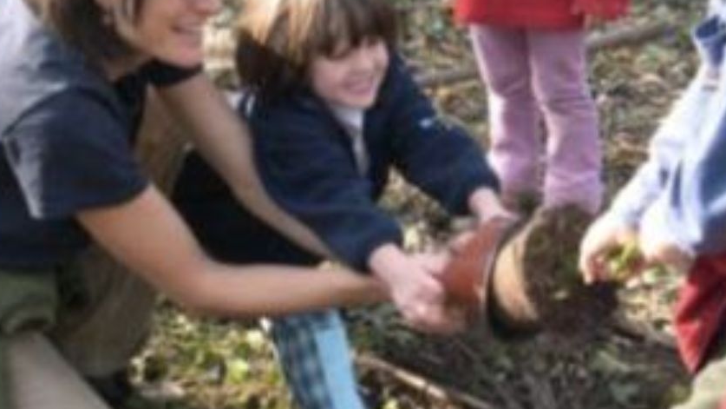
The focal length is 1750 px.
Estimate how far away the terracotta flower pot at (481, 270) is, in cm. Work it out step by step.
Edges: (498, 218), (499, 337)
Physical size ≈ 20.9 cm
Size in the image = √((499 − 498)² + (337 − 218)²) = 119 px
Distance from the camera = focal length × physical size / size in the image = 1750 × 20.9 / 119 = 307.4 cm
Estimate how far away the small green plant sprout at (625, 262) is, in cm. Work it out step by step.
Edges: (625, 243), (625, 281)
Physical size ≈ 6.0 cm
Size in the image = 281 − 243 = 38 px
Distance from the camera = focal length × physical size / size in the image = 1750 × 6.0 / 38 = 276.3 cm
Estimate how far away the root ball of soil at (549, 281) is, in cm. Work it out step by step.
Edges: (481, 299), (616, 299)
Physical size ≈ 22.6 cm
Size in the image = 616 − 481 = 135 px
Distance from the camera = focal length × physical size / size in the image = 1750 × 22.6 / 135 = 293.0 cm
